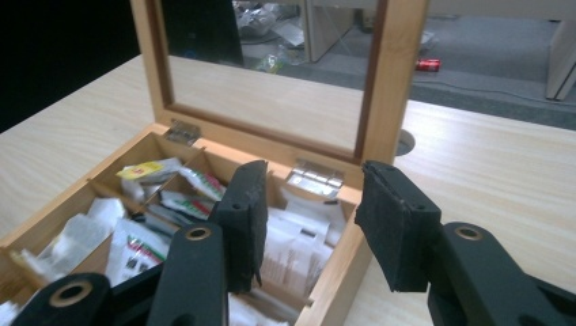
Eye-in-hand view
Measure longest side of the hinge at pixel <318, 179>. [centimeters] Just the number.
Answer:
3.9
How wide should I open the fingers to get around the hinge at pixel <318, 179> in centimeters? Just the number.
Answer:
2.0
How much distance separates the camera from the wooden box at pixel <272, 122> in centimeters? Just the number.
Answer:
23.0
